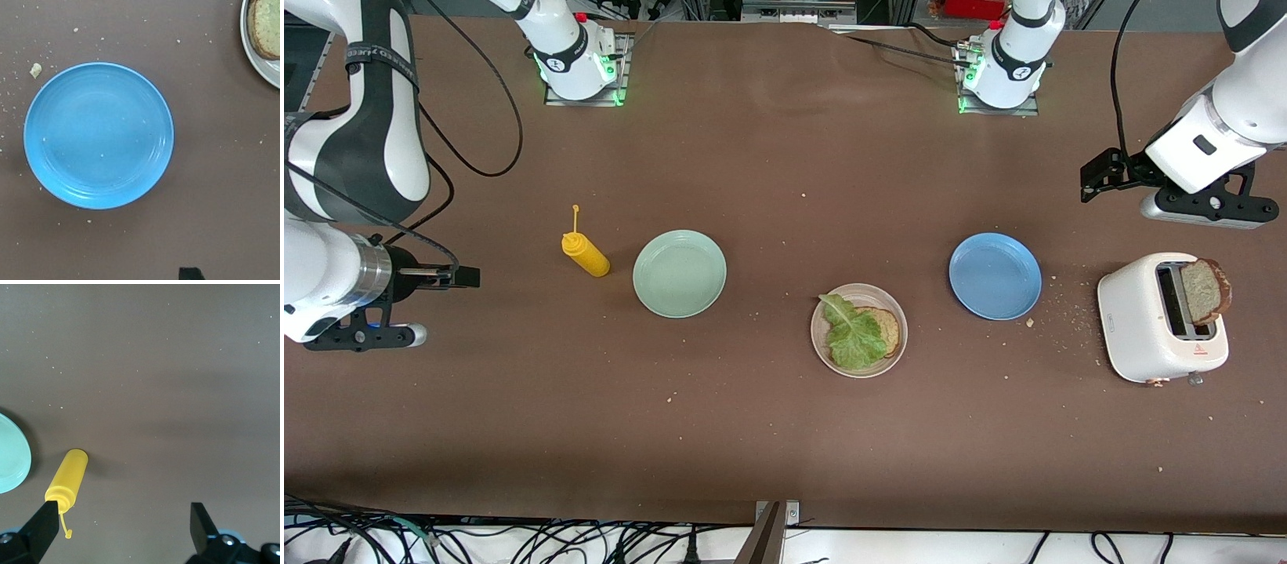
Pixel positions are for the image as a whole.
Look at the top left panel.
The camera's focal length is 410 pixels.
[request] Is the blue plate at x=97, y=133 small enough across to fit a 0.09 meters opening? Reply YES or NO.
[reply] NO.
